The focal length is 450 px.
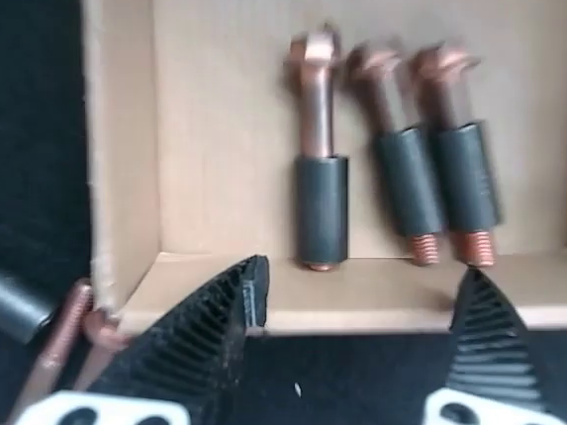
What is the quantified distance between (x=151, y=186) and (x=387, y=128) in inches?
3.41

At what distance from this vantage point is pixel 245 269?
12.7 centimetres

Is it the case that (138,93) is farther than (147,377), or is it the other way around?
(138,93)

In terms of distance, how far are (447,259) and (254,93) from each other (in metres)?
0.10

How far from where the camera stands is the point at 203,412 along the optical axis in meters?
0.08

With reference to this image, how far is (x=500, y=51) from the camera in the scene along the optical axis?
16.1cm

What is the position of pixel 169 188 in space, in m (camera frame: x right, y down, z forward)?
(-0.043, -0.009, 0.168)

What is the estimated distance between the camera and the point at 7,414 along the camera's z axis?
0.597 ft

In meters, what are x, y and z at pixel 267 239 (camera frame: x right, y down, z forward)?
(-0.006, 0.010, 0.173)

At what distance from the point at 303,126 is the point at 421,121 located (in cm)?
4.3

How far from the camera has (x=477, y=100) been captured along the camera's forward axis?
0.16 meters

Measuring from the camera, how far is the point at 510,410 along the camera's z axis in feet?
0.26

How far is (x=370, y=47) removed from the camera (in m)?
0.15

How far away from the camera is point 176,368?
9.1 cm

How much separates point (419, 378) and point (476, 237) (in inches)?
2.50

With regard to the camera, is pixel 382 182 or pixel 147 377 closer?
pixel 147 377

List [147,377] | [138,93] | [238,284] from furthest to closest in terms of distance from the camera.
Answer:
[138,93] > [238,284] > [147,377]

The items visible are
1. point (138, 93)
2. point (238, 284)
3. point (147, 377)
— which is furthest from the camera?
point (138, 93)

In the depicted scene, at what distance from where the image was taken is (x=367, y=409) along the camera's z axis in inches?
7.31

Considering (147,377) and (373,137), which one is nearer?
(147,377)

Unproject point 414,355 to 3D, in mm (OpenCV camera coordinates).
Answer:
(52, 57, 182)

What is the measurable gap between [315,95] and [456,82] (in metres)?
0.05

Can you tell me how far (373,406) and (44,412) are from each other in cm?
14.1
